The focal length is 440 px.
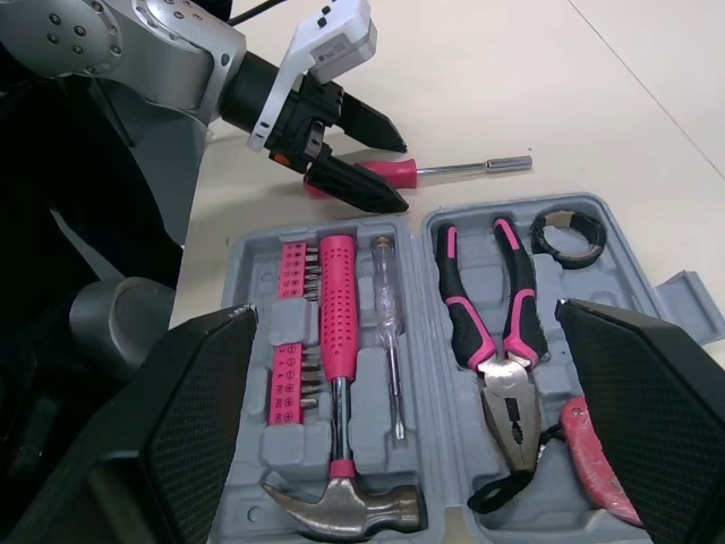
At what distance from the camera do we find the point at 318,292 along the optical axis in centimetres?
27.9

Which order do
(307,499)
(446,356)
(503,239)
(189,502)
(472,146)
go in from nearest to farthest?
(189,502) → (307,499) → (446,356) → (503,239) → (472,146)

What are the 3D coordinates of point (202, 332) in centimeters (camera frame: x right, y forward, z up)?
(-2.7, 7.6, -0.9)

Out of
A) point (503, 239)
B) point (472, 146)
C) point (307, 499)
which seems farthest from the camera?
point (472, 146)

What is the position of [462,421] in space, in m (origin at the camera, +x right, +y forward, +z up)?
(0.048, 0.220, -0.070)

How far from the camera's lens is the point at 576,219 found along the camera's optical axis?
0.948 feet

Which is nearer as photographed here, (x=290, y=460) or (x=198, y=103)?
(x=290, y=460)

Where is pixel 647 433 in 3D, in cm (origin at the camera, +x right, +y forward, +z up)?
(4.5, 7.0, -2.5)

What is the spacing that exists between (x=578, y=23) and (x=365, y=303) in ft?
1.379

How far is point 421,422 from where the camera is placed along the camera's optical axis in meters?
0.219

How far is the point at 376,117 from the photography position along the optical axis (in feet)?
1.152

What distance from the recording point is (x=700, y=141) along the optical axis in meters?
0.342

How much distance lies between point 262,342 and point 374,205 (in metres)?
0.124

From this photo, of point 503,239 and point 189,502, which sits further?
point 503,239

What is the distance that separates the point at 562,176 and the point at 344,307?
19.6cm

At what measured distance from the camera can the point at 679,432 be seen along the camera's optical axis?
0.208 ft

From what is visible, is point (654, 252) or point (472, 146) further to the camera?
point (472, 146)

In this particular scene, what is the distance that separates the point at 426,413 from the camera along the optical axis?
0.221m

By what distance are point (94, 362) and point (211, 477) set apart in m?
0.363

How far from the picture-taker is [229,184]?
36.8 cm

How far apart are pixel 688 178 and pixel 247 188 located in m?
0.329

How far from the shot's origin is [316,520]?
20.3 cm

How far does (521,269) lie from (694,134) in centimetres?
21.7
